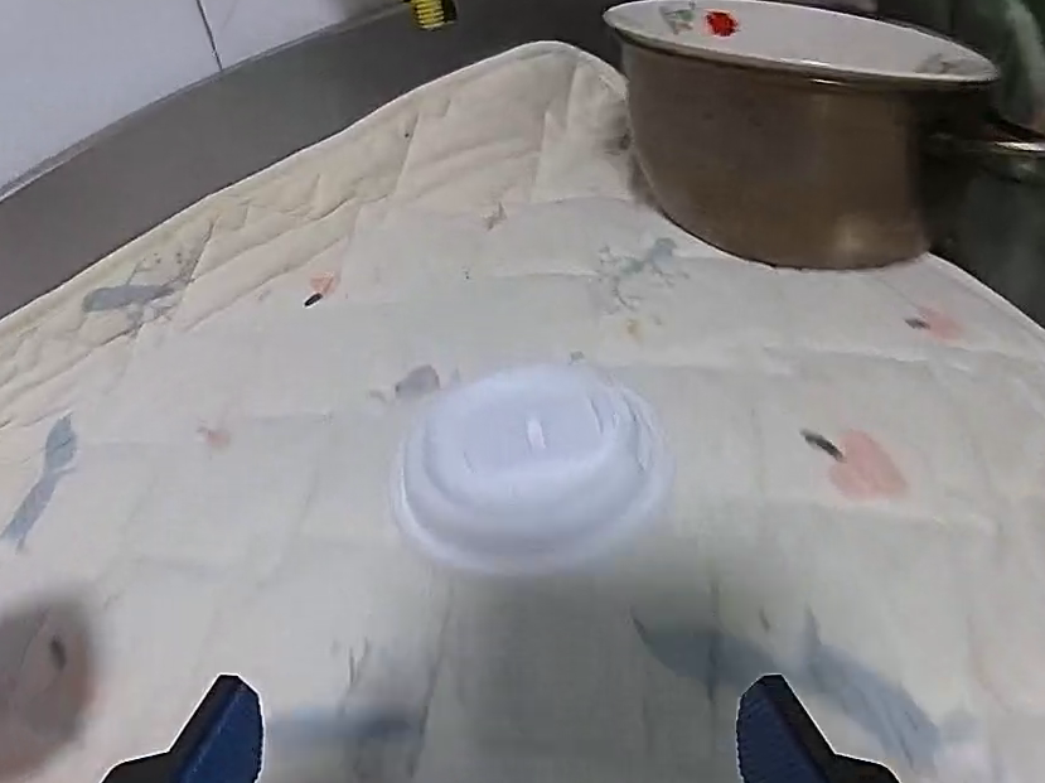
Check whether the width of the lid at 531,465 is under 20 cm. Format: JSON
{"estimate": true}
Distance, the lid at 531,465 to the metal pot at 797,145? I need it in cm. Format: JSON
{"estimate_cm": 17}
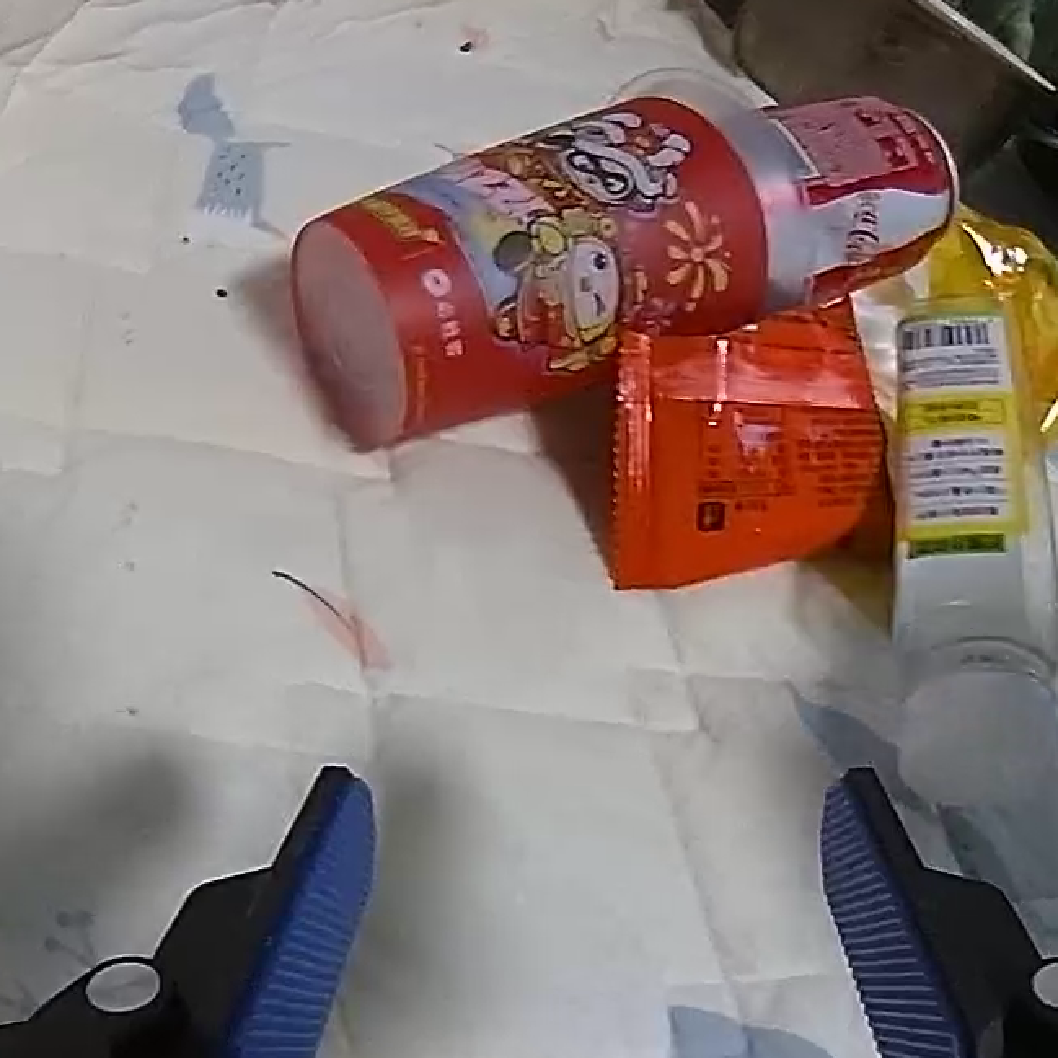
Check whether the width of the orange packet at 740,462 is under 3 cm. Format: JSON
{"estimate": false}
Distance, the red cup at 527,279 to the orange packet at 740,462? I need it in cm. Format: JSON
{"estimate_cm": 7}
